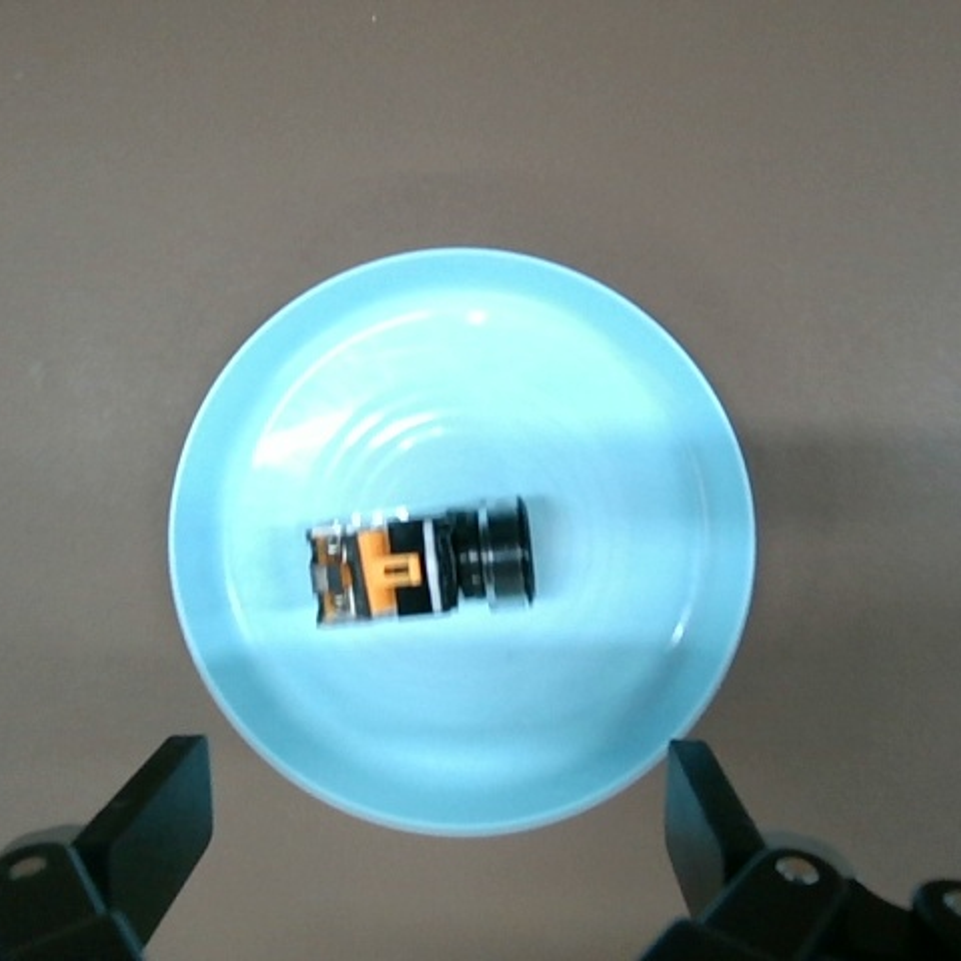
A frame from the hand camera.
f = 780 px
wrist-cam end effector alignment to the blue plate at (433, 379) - left by 1 centimetre and up by 9 centimetres
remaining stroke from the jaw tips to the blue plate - 10 centimetres
